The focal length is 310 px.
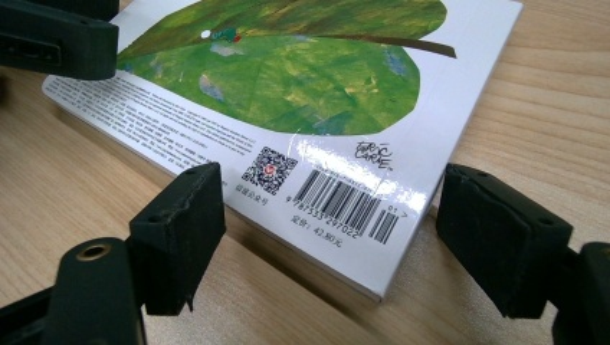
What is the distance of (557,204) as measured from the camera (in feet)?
0.335

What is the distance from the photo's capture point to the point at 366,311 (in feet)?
0.314

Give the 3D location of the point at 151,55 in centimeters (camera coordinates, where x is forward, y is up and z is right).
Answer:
(14.3, 5.4, -7.0)

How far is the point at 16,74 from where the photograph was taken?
0.576 ft

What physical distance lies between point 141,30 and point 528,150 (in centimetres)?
18.1

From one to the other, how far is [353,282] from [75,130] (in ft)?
0.486

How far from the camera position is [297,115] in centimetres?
10.4

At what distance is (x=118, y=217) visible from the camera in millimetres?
123

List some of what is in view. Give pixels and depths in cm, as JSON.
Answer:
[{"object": "barcode", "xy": [346, 206], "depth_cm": 8.8}]

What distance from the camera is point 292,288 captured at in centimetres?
10.2

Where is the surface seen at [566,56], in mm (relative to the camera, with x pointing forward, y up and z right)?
(129, 48, 109)

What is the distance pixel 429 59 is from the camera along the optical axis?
10.7 cm

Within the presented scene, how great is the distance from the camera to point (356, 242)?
84 millimetres

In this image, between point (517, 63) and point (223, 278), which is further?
point (517, 63)

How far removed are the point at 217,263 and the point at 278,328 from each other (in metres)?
0.030

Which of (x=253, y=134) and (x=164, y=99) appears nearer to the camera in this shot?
(x=253, y=134)

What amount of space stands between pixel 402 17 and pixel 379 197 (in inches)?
3.09

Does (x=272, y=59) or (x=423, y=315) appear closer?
(x=423, y=315)
